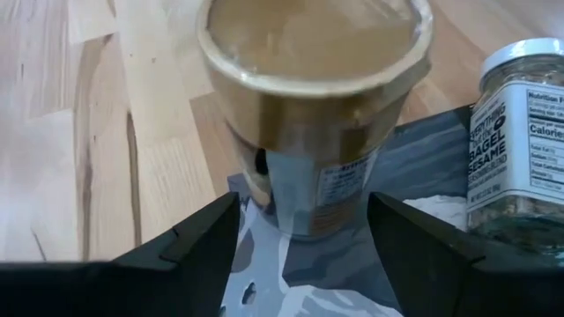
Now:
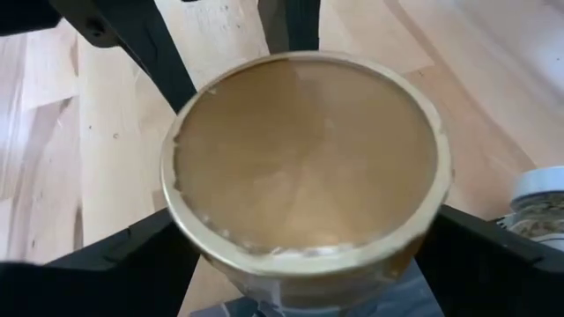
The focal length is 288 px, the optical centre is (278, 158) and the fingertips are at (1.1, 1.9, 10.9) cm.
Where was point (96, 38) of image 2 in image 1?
out of view
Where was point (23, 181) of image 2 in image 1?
[79, 97]
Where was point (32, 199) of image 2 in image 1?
[89, 107]
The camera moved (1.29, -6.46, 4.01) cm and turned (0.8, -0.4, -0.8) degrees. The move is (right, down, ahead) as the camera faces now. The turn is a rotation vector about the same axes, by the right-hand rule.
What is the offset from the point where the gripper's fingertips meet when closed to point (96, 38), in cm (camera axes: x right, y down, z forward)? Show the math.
Match in image 1: out of view, so can't triangulate
Depth ≈ 11.1 cm
Right of the camera = (x - centre x) · depth / focal length = (96 - 278) · 11.1 / 288 = -7.0 cm
Down from the camera = (y - centre y) · depth / focal length = (38 - 158) · 11.1 / 288 = -4.6 cm
From the fingertips = (right, down, depth) - fingertips = (-7.0, -4.6, 11.1) - (1.1, 1.9, 10.9) = (-8.1, -6.5, 0.2) cm
Between the fingers? no
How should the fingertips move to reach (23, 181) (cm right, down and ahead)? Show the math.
Match in image 1: (79, 97)
Lens distortion: small
Corrected for the turn = (79, 97) rotated by (-0.8, 0.4, 0.8) degrees = (83, 99)
Shift in y = 99 - 181 = -82 px
Pixels from centre = 99 - 158 = -59 px
Depth = (focal length · move down - pixels from centre · move ahead) / shift = (288 · (-6.46) - (-59) · 4.01) / (-82) = (-1860.48 - (-236.59)) / (-82) = -1623.89 / (-82) = 19.8 cm
Right of the camera ≈ -17.8 cm
Down from the camera ≈ 1.6 cm
From the fingertips = (right, down, depth) - fingertips = (-17.8, 1.6, 19.8) - (1.1, 1.9, 10.9) = (-18.9, -0.3, 8.9) cm
Between the fingers? no
